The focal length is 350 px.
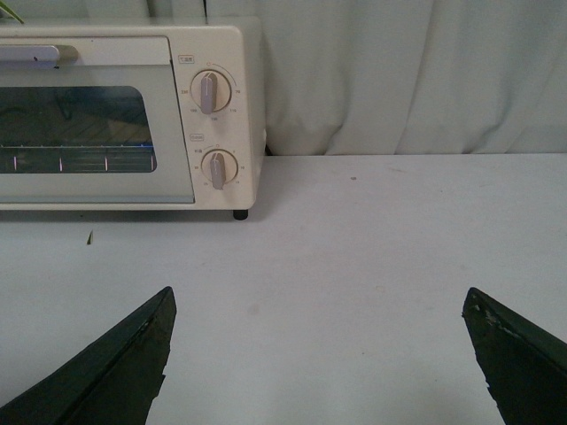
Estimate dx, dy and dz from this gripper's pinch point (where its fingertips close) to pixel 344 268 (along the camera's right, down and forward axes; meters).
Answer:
(0.051, 0.029, 0.246)

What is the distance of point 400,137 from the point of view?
567mm

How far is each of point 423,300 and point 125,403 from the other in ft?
0.93

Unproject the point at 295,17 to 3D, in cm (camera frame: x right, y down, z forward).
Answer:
(1.6, -26.9, 47.2)

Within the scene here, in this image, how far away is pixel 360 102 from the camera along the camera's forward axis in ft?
1.74

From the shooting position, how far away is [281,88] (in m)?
0.52

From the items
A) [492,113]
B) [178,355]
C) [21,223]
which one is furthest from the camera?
[492,113]

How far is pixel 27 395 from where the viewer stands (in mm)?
61

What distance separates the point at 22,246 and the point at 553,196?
65.1cm

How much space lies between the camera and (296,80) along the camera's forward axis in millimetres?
514

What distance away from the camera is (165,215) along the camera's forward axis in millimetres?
429

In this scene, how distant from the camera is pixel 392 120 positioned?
0.55 meters

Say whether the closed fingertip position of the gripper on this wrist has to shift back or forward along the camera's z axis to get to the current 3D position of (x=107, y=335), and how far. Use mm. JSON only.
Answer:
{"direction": "back", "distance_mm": 24}

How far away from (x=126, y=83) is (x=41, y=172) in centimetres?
14.8

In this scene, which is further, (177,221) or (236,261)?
(177,221)

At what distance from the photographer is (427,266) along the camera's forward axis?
0.35 meters

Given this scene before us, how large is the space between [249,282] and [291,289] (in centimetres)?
4.0

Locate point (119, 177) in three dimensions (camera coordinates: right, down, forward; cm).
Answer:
(-17.3, -4.1, 36.8)

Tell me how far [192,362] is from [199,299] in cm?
6.4

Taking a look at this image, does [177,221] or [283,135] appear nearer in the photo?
[177,221]

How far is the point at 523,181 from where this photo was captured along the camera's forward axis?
50.5 cm

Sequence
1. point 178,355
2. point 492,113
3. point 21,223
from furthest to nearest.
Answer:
point 492,113
point 21,223
point 178,355

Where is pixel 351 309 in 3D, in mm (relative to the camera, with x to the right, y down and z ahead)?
(58, 79, 301)

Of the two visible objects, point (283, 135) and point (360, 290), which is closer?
point (360, 290)

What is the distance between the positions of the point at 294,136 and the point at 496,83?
0.31 meters

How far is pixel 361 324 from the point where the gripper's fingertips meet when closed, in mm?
205

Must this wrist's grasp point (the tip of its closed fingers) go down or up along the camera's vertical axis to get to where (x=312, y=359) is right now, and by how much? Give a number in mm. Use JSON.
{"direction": "down", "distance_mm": 83}
